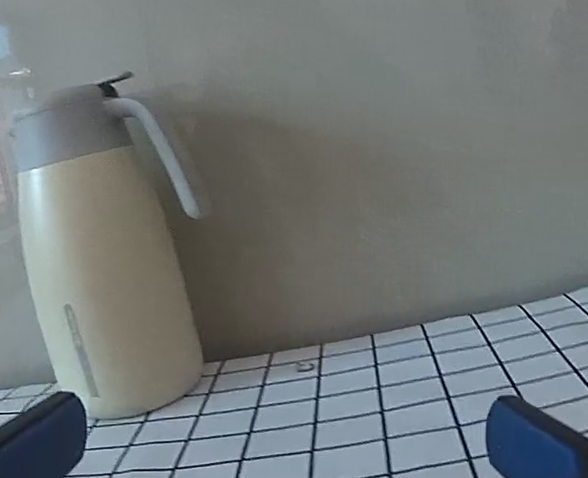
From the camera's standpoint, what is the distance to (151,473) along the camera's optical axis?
391mm

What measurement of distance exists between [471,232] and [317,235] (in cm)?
14.4

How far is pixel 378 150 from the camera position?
0.556 metres

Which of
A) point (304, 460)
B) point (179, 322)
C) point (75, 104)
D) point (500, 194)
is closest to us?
point (304, 460)

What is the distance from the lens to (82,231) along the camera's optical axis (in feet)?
1.531

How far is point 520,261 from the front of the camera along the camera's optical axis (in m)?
0.562

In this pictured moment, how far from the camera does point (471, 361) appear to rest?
0.460 meters

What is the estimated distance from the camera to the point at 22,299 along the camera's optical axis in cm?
60.9

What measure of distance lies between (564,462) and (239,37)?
1.695 ft

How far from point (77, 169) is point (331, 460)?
29.0 centimetres

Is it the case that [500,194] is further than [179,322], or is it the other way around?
[500,194]

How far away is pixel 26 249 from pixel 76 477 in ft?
0.650

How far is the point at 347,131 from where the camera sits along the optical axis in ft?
1.824

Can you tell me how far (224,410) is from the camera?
0.471 m

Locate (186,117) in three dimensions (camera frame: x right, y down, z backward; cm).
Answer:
(-10.0, -11.3, -56.5)

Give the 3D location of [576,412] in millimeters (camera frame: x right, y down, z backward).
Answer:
(177, 108, -348)

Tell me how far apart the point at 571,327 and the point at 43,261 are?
1.435 ft

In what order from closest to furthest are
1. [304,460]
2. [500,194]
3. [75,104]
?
[304,460]
[75,104]
[500,194]

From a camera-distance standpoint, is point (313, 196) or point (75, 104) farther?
point (313, 196)

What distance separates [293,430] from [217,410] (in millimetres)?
82

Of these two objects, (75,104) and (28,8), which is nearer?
(75,104)

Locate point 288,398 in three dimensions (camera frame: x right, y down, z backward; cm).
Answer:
(-0.4, 12.4, -47.0)

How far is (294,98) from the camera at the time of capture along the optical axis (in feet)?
1.820
